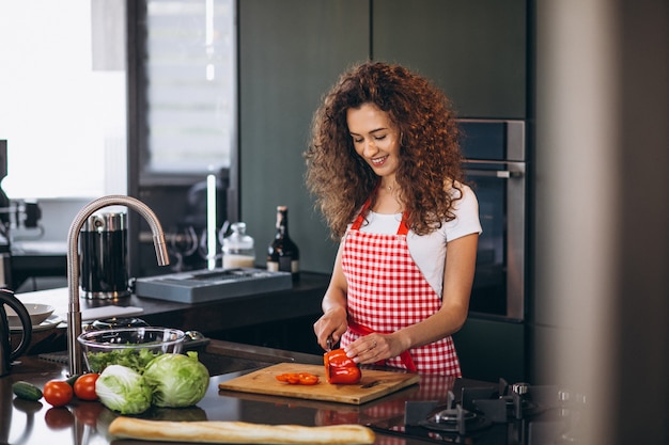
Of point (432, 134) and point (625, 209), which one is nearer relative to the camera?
point (625, 209)

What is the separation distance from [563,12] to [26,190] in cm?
541

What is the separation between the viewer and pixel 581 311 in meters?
3.35

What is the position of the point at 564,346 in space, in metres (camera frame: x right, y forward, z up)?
(0.77, 3.28, -0.41)

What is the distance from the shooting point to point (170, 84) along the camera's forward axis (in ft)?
17.4

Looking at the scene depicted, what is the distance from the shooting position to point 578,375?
5.98 ft

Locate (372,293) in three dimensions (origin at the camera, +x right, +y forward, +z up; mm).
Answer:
(103, 2684, -195)

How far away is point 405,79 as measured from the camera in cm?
266

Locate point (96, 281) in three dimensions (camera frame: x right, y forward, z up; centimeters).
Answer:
(-80, 330, -20)

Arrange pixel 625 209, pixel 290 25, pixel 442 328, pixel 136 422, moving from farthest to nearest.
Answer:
pixel 290 25, pixel 442 328, pixel 136 422, pixel 625 209

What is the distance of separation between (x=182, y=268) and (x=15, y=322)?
2.82m

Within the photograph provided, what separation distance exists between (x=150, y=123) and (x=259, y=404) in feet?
11.7

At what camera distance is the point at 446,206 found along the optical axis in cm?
260

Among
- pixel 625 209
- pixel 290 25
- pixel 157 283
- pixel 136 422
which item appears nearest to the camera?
pixel 625 209

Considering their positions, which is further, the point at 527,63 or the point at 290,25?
the point at 290,25

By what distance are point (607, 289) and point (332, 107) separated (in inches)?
34.6

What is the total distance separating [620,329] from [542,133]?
7.94ft

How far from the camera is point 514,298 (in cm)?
352

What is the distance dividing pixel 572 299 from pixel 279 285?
109 centimetres

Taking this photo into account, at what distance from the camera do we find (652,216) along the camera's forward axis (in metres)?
2.93

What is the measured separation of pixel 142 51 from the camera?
511cm

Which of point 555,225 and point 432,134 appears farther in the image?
point 555,225

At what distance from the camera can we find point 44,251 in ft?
21.0
